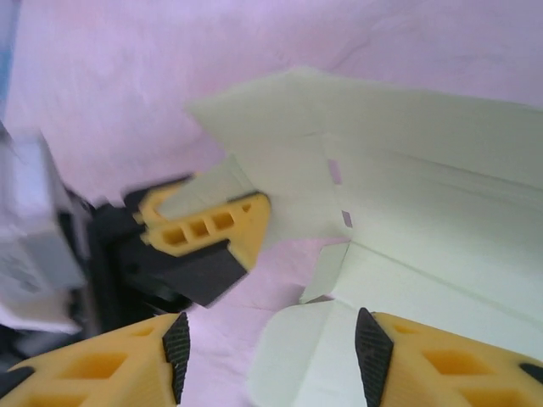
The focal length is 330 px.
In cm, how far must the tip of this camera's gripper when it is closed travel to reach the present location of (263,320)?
16.1

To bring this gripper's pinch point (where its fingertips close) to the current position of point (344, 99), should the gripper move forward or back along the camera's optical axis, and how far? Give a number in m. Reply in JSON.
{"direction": "forward", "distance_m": 0.020}

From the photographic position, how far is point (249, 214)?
0.17m

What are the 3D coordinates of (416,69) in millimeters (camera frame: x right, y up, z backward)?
(91, 82, -202)

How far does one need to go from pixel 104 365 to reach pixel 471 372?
7.5cm

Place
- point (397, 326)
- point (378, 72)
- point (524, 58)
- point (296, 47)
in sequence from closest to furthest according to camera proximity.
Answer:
point (397, 326) < point (524, 58) < point (378, 72) < point (296, 47)

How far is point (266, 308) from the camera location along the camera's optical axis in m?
0.24

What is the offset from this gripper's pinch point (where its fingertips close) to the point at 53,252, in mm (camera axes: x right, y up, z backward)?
(-74, 19, -18)

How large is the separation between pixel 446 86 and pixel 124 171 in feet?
0.99

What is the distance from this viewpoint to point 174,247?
15.1cm

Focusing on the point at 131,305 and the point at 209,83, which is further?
the point at 209,83

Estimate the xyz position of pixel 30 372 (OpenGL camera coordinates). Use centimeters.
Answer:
(-4.4, -3.1, -6.2)

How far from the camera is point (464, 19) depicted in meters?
0.19

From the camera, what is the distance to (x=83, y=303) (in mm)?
141

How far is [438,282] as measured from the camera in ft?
0.61

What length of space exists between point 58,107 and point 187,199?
1.278 ft

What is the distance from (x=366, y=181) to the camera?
15.1 centimetres

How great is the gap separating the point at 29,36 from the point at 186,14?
350 mm

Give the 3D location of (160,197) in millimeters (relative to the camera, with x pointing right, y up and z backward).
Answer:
(-53, 4, -165)

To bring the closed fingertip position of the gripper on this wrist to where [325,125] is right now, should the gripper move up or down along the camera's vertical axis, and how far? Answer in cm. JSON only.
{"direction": "up", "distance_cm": 6.6}

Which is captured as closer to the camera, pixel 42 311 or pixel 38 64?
pixel 42 311

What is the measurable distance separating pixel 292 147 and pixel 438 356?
102 mm

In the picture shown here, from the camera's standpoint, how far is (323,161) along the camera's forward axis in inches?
6.00

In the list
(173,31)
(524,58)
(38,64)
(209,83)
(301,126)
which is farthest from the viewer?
(38,64)

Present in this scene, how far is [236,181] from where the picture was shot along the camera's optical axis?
0.17m
